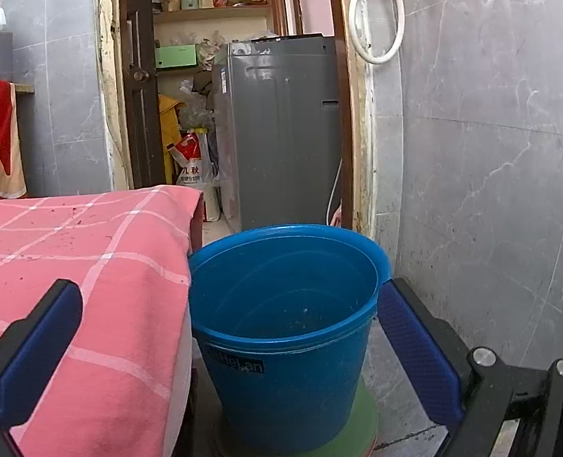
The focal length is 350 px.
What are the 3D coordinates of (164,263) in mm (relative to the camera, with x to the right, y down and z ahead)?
(-95, 30, 271)

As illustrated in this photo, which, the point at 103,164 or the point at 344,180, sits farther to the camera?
the point at 344,180

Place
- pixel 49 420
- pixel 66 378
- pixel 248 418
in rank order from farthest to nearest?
1. pixel 248 418
2. pixel 66 378
3. pixel 49 420

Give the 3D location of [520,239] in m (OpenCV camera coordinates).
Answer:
(0.473, 0.039, 0.559)

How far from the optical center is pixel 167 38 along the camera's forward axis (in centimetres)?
179.7

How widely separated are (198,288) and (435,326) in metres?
0.396

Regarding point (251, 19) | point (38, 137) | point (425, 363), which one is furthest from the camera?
point (251, 19)

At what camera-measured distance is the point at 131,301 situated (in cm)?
21.8

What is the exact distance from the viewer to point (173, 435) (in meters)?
0.191

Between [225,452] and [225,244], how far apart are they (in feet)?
1.213

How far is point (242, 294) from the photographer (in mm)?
524

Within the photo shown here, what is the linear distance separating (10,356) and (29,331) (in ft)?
0.033

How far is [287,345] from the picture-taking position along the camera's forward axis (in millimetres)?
290

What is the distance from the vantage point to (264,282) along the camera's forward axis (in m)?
0.536

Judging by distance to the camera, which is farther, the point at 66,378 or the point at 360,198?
the point at 360,198

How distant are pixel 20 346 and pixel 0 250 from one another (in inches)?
11.43

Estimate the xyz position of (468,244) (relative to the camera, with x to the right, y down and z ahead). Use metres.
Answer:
(0.442, 0.050, 0.727)

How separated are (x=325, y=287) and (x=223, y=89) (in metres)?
1.024

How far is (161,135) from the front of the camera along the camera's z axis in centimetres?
163.0

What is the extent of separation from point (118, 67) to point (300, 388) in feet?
2.776

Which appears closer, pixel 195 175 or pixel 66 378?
pixel 66 378

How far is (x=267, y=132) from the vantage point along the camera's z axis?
123.3cm

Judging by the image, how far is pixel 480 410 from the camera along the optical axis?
0.185 ft
